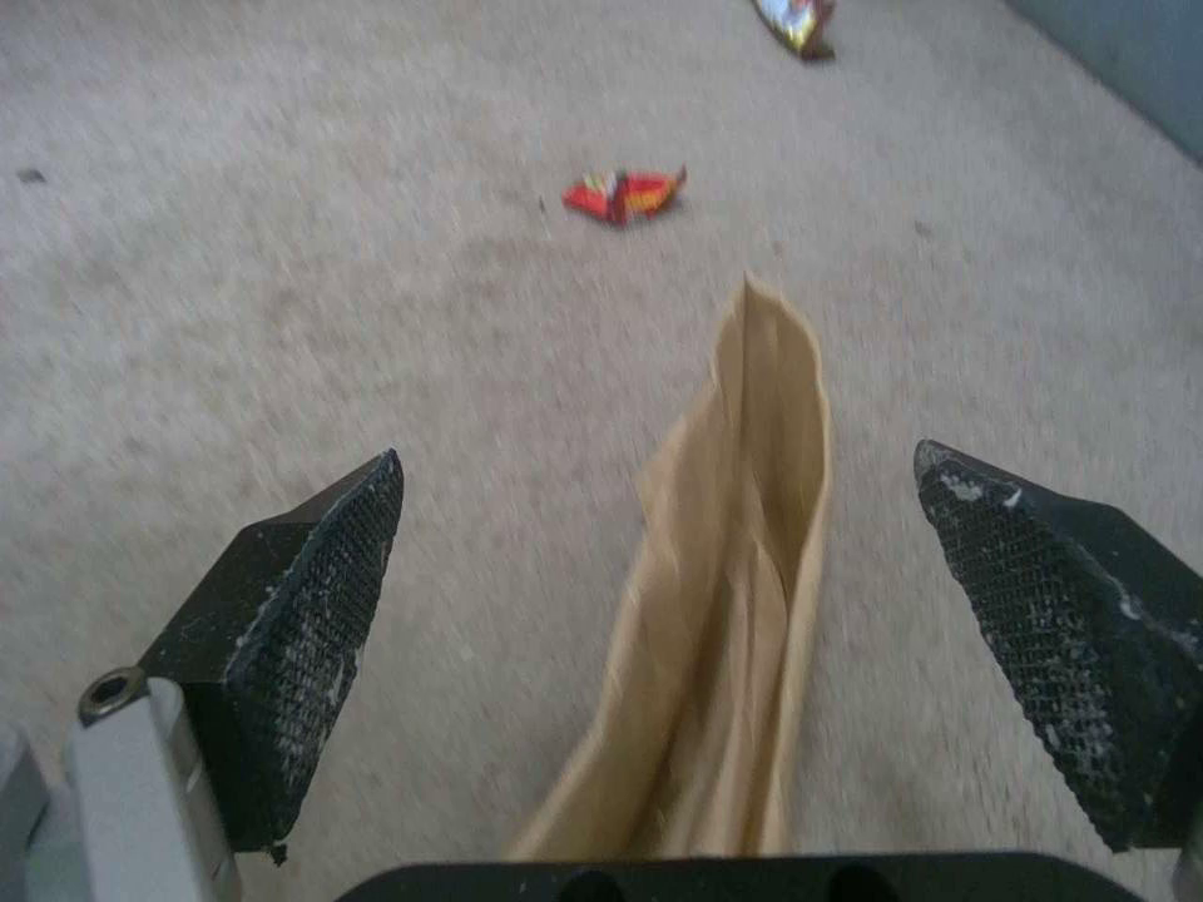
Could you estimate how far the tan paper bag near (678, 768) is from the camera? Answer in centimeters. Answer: Roughly 19.1cm from the viewpoint.
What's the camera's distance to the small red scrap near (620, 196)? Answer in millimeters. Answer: It's about 383mm away.
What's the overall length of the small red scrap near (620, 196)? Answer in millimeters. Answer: I'd guess 71mm.
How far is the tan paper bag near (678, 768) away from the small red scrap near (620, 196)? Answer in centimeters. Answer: The distance is about 27.3cm.
